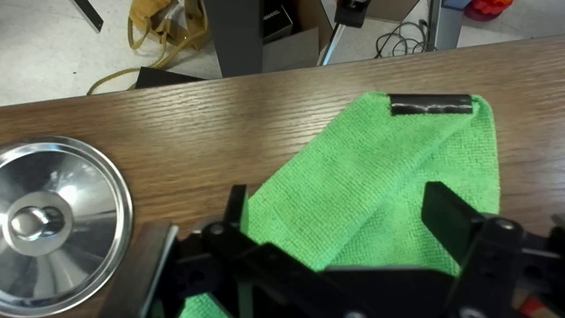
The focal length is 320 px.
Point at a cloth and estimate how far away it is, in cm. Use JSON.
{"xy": [336, 206], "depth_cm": 18.6}
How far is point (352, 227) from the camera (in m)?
0.180
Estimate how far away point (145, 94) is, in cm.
20.4
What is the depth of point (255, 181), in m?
0.201
